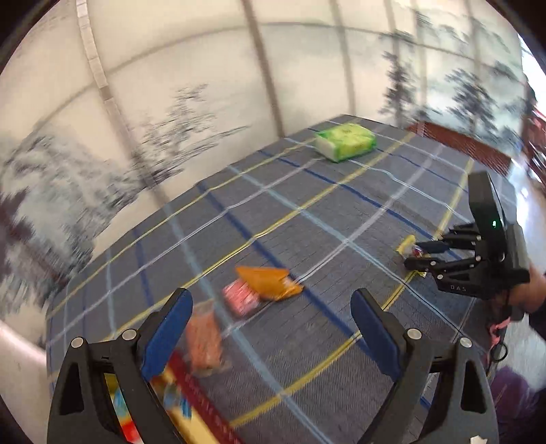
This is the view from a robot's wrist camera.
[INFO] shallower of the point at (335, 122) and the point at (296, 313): The point at (296, 313)
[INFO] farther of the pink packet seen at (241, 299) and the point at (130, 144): The point at (130, 144)
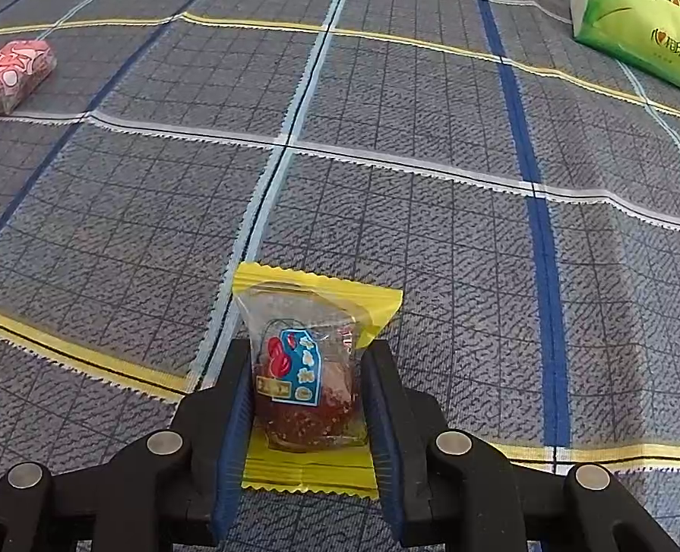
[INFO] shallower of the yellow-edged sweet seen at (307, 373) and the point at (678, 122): The yellow-edged sweet seen at (307, 373)
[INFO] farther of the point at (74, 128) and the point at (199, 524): The point at (74, 128)
